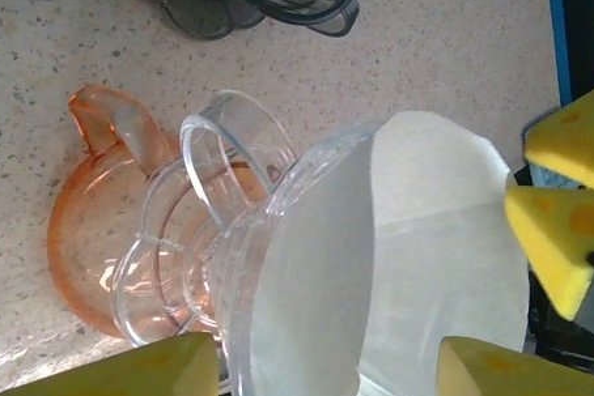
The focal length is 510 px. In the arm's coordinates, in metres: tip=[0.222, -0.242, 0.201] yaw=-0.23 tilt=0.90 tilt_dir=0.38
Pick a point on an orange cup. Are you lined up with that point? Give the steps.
Orange cup: at (85, 241)
Going straight down, the gripper lands at: (229, 325)
Gap right in the image ≈ 0.024 m (as if seen from straight overhead; perspective puts the point's pixel left of the landing spot)
Gap up in the image ≈ 0.003 m
Image right, in the arm's axes = (cos(yaw), sin(yaw)) = (cos(-0.23), sin(-0.23)) = (0.974, -0.228)
Image up, in the arm's axes = (-sin(yaw), cos(yaw)) = (0.228, 0.974)
Move = gap right × image right + gap up × image up = 0.024 × (0.974, -0.228) + 0.003 × (0.228, 0.974) = (0.024, -0.003) m
Target = tip + move = (0.222, -0.242) + (0.024, -0.003) = (0.246, -0.245) m
Distance to move = √(0.024² + (-0.003)²) = 0.024 m
Lined up (within 0.02 m)? 0.024 ≥ 0.02, so no
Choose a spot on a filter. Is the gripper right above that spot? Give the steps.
Filter: at (437, 241)
Going straight down, the gripper lands at: (229, 325)
Gap right in the image ≈ 0.078 m
Gap up in the image ≈ 0.012 m
Image right, in the arm's axes = (cos(yaw), sin(yaw)) = (cos(-0.23), sin(-0.23)) = (0.974, -0.228)
Image up, in the arm's axes = (-sin(yaw), cos(yaw)) = (0.228, 0.974)
Move = gap right × image right + gap up × image up = 0.078 × (0.974, -0.228) + 0.012 × (0.228, 0.974) = (0.079, -0.006) m
Target = tip + move = (0.222, -0.242) + (0.079, -0.006) = (0.301, -0.248) m
Distance to move = √(0.079² + (-0.006)²) = 0.079 m
Lined up (within 0.02 m)? 0.079 ≥ 0.02, so no
